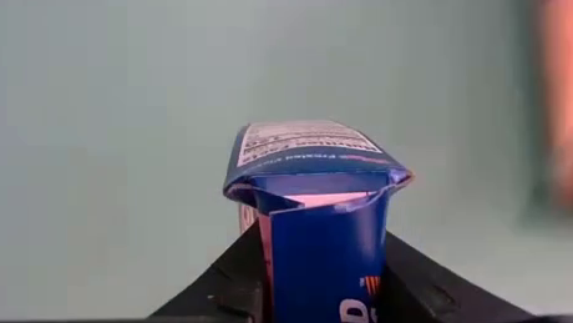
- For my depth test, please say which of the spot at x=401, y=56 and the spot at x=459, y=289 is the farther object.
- The spot at x=401, y=56
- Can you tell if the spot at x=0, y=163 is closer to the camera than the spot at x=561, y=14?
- Yes
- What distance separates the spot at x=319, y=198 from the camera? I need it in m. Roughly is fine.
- ~0.07 m
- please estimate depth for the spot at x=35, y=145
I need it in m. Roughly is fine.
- ~0.26 m
